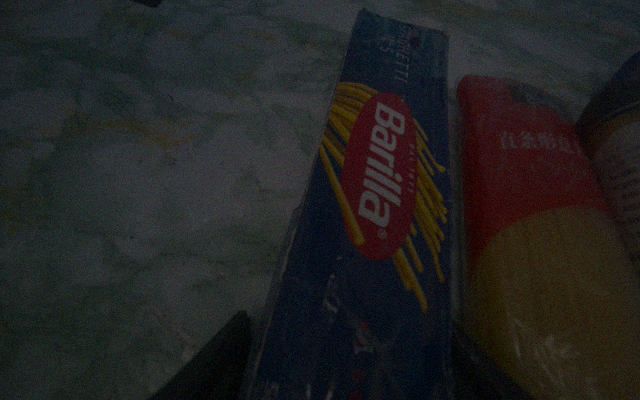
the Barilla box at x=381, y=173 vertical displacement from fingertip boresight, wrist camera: 53 mm up
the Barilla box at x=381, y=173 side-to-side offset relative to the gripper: 19 mm to the right
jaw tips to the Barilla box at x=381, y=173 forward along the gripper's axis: 25 mm
